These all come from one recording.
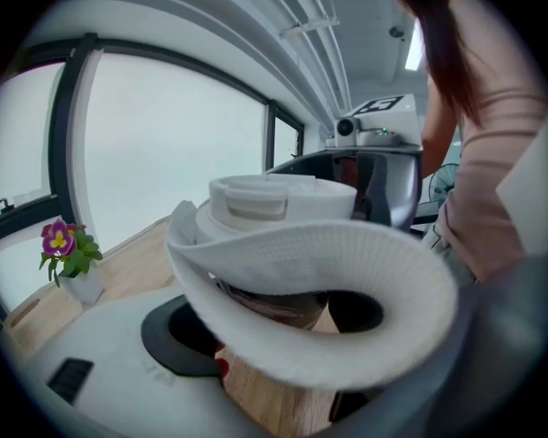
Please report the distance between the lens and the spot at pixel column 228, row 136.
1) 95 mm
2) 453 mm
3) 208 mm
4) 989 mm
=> 4)
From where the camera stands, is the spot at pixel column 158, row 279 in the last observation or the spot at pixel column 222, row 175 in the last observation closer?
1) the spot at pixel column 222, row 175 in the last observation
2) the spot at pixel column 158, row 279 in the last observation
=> 2)
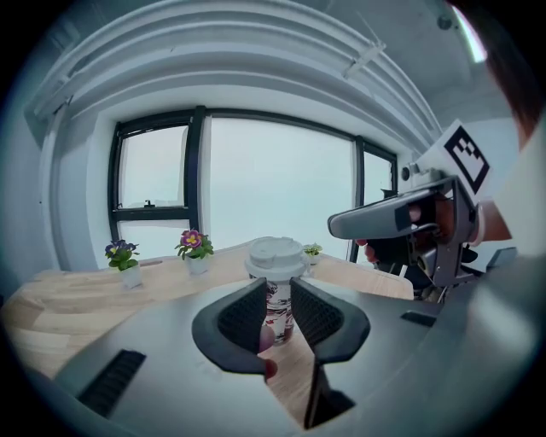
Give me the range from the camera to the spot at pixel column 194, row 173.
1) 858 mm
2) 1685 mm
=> 1)
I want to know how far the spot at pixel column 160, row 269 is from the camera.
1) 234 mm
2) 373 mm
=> 2)
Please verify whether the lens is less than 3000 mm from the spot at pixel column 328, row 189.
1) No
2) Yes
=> 2)
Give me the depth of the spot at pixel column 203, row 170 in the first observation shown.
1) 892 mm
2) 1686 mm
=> 1)
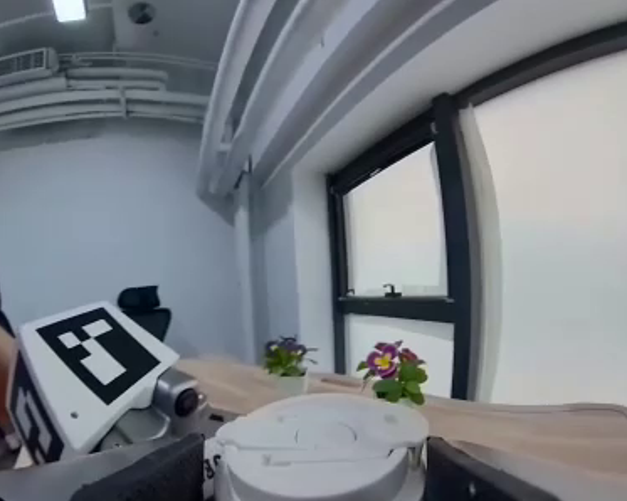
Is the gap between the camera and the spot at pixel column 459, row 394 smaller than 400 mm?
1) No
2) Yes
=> 1)
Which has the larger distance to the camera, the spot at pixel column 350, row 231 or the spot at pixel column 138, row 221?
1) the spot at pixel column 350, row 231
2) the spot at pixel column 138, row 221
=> 2)
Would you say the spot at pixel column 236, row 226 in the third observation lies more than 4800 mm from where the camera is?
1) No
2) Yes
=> 1)
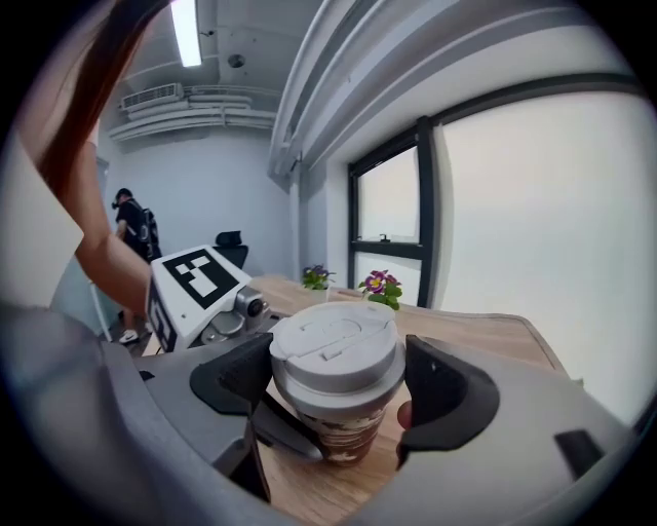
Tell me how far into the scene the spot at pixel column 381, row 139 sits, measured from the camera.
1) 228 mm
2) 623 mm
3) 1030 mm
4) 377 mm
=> 3)
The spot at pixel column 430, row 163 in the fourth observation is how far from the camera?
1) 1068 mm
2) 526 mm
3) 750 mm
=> 3)
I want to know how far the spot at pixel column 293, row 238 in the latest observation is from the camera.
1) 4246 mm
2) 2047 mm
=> 2)
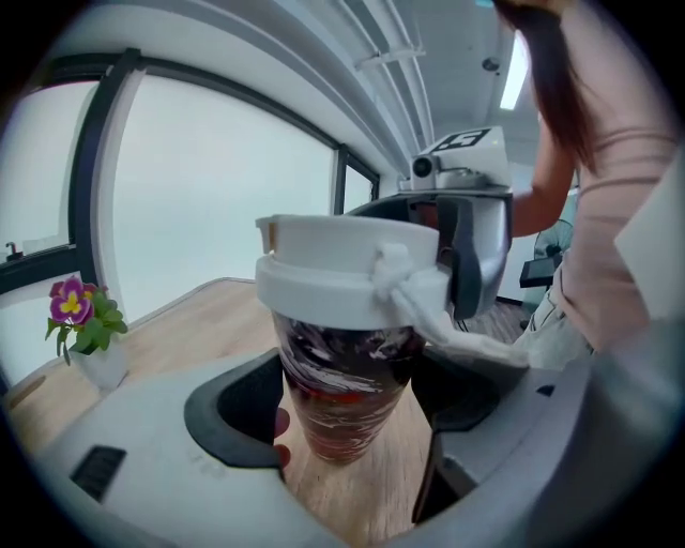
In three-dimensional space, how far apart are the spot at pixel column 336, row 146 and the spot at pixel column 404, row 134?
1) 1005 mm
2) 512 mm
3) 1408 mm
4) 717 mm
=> 4)
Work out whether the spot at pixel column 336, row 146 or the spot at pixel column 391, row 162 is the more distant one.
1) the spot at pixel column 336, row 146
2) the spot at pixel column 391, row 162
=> 2)
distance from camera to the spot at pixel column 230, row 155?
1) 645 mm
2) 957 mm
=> 1)
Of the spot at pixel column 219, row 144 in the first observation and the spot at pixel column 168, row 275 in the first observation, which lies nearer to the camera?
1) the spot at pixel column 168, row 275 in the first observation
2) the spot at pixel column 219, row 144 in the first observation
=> 1)
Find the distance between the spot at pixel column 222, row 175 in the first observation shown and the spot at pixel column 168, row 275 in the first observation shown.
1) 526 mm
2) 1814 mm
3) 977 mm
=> 3)
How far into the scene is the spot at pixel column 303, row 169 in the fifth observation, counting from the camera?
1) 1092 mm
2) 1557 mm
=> 1)
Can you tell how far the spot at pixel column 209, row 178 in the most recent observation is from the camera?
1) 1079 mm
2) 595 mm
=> 2)
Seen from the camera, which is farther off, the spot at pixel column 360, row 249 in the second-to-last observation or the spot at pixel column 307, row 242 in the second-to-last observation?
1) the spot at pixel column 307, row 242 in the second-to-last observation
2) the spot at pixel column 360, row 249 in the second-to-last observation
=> 1)
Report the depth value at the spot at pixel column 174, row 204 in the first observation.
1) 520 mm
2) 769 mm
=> 2)
